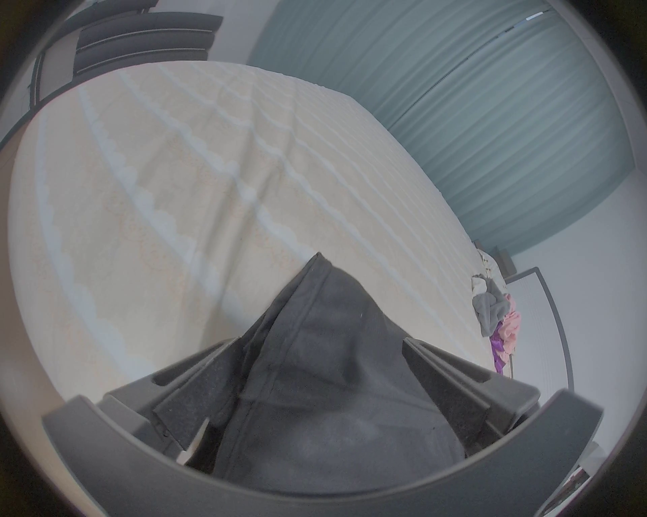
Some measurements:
<question>In terms of depth, which comes first from the camera: pixel (306,285) or pixel (301,239)?</question>
<answer>pixel (306,285)</answer>
<question>Check: pixel (456,297) nearer than 15 cm to camera?</question>
<answer>no</answer>
<question>Check whether pixel (285,197) lies at a greater depth than pixel (474,351).</question>
<answer>no</answer>
<question>Could you estimate how far pixel (438,251) is from the camera? No need to be exact.</question>
<answer>41 cm</answer>
<question>how far away is pixel (373,215) from the camera in this shot
No need to be exact.</question>
<answer>27 cm</answer>
<question>Let me check the distance from pixel (456,297) to pixel (285,197). No need to be exact.</question>
<answer>46 cm</answer>
